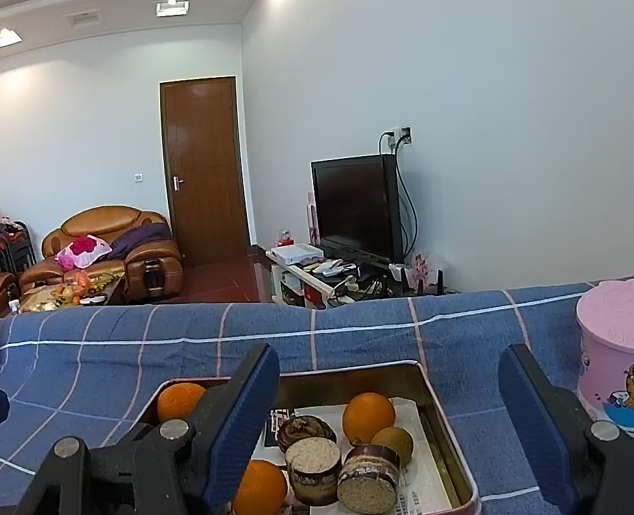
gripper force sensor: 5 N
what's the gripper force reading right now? 5 N
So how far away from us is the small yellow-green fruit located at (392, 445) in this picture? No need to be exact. 0.2 m
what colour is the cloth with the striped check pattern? blue with pale stripes
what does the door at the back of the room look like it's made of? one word wood
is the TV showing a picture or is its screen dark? screen is dark
